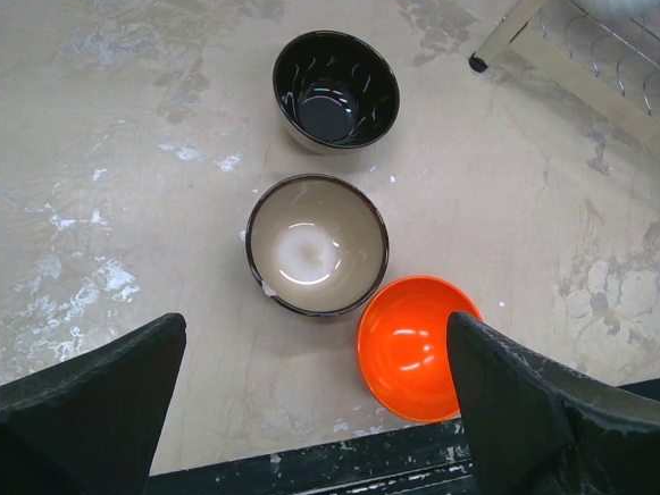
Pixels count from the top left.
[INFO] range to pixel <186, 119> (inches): 15.7
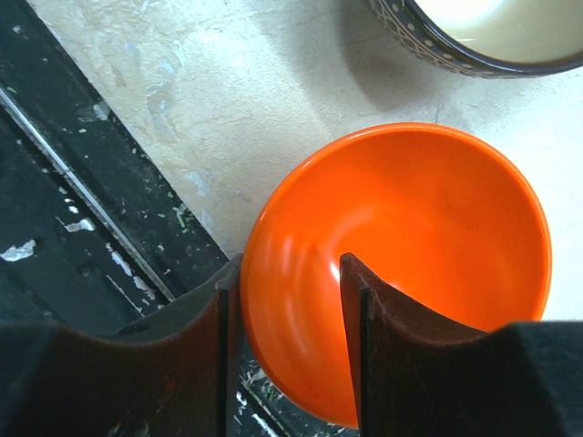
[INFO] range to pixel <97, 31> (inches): 5.7
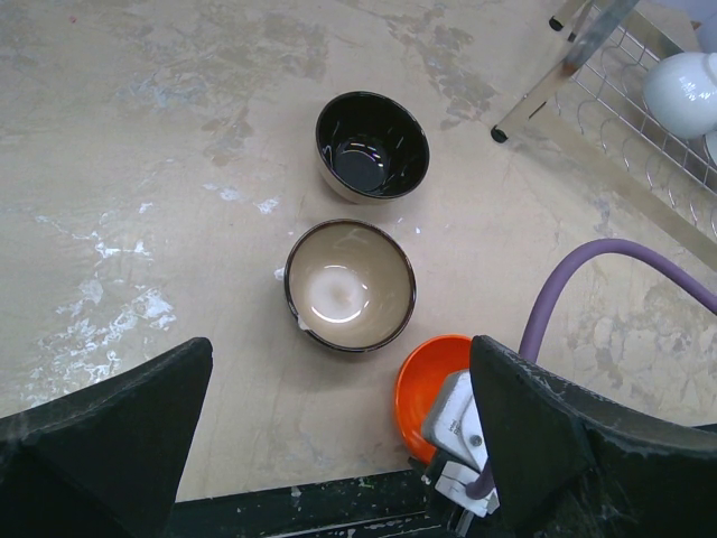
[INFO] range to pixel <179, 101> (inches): 16.4
